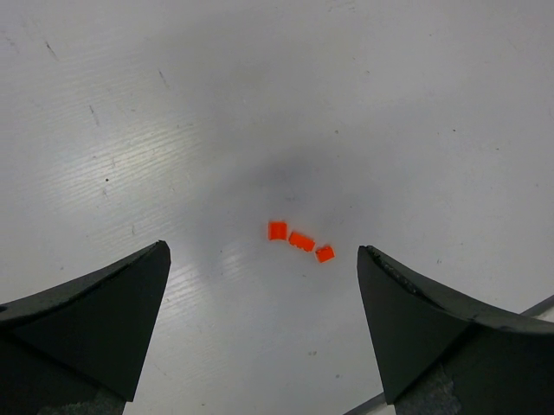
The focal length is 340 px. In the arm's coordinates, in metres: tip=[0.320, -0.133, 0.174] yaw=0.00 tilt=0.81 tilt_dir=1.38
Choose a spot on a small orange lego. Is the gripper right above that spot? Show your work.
Small orange lego: pixel (297, 239)
Where the gripper would land: (235, 213)
Gap right in the picture ≈ 0.058 m
Gap up in the picture ≈ -0.026 m
Picture right, in the arm's axes = (cos(yaw), sin(yaw)) = (cos(0.00), sin(0.00)) = (1.000, 0.000)
Picture up, in the arm's axes = (-sin(yaw), cos(yaw)) = (0.000, 1.000)
Move = gap right × picture right + gap up × picture up = 0.058 × (1.000, 0.000) + (-0.026) × (0.000, 1.000) = (0.058, -0.026) m
Target = tip + move = (0.320, -0.133) + (0.058, -0.026) = (0.378, -0.159) m
Length of the move = √(0.058² + (-0.026)²) = 0.064 m
Lined up (within 0.02 m)? 0.064 ≥ 0.02, so no
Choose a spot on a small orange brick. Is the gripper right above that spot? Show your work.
Small orange brick: pixel (275, 228)
Where the gripper would land: (235, 213)
Gap right in the picture ≈ 0.037 m
Gap up in the picture ≈ -0.015 m
Picture right, in the arm's axes = (cos(yaw), sin(yaw)) = (cos(0.00), sin(0.00)) = (1.000, 0.000)
Picture up, in the arm's axes = (-sin(yaw), cos(yaw)) = (0.000, 1.000)
Move = gap right × picture right + gap up × picture up = 0.037 × (1.000, 0.000) + (-0.015) × (0.000, 1.000) = (0.037, -0.015) m
Target = tip + move = (0.320, -0.133) + (0.037, -0.015) = (0.357, -0.148) m
Length of the move = √(0.037² + (-0.015)²) = 0.040 m
Lined up (within 0.02 m)? 0.040 ≥ 0.02, so no
